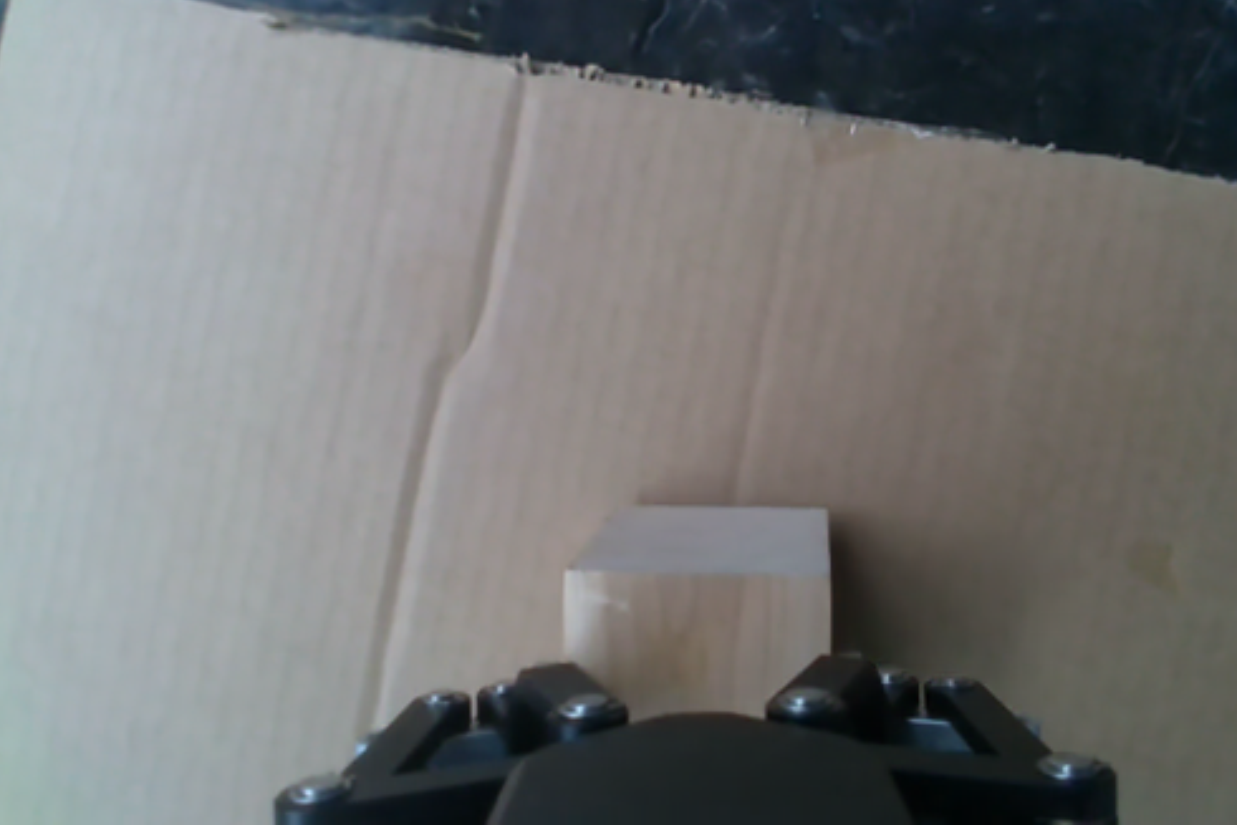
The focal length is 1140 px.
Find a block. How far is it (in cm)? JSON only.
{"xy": [698, 599], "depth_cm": 18.6}
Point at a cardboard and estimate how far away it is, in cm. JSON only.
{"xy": [1112, 397], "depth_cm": 30.4}
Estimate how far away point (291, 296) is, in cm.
31.6
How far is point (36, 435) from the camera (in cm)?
32.1
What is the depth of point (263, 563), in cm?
31.7
